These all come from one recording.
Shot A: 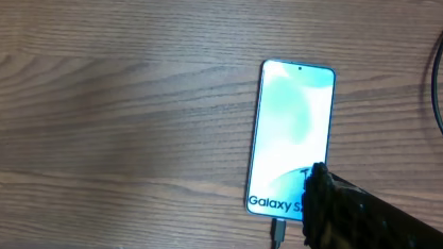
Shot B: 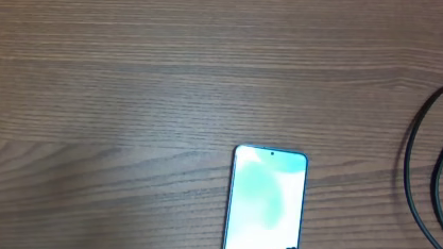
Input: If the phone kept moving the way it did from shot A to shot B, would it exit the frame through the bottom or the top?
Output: The bottom
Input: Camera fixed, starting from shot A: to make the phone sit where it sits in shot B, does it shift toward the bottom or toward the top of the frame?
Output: Toward the bottom
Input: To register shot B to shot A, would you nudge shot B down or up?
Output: Up
